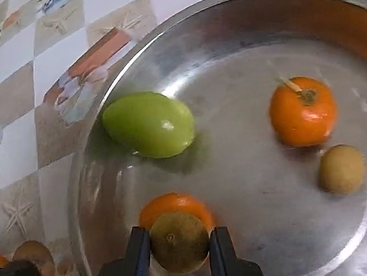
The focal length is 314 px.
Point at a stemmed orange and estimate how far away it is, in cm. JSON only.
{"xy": [303, 109], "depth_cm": 14.3}
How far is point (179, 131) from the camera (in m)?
0.17
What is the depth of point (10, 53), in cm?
31.4
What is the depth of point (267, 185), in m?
0.17
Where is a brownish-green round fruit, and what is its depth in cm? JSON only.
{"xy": [180, 242], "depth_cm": 12.2}
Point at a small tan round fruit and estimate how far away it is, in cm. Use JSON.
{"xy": [342, 169], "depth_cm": 13.7}
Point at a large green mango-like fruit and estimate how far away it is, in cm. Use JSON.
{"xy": [149, 123], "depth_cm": 17.2}
